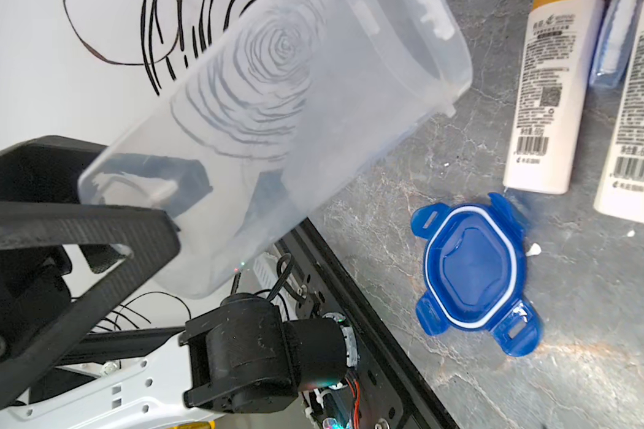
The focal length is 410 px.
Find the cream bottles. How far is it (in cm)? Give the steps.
Pixel: (550, 78)
Edges: (520, 70), (586, 83)
Span in pixels = √((586 − 520)² + (83 − 70)²) = 67 px
Actual span ≈ 3.7 cm
Distance = focal length × actual span / span in pixels = 410 × 3.7 / 67 = 22.6 cm
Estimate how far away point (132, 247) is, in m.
0.138
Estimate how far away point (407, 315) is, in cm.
35.6
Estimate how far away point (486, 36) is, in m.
0.304
